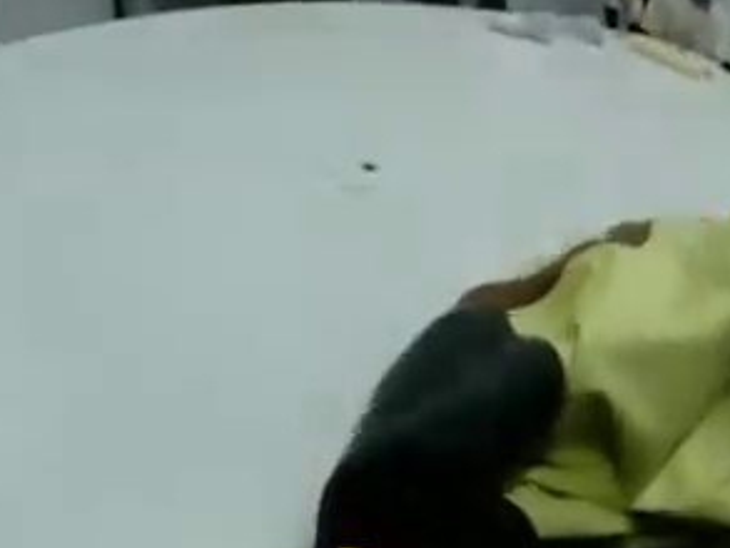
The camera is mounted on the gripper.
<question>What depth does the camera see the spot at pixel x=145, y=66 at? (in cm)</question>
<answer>48.2 cm.</answer>
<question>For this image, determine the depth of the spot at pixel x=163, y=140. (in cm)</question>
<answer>34.2 cm.</answer>
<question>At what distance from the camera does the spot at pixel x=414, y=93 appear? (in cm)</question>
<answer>47.3 cm.</answer>
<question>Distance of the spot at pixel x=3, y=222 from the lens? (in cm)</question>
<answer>24.9 cm.</answer>
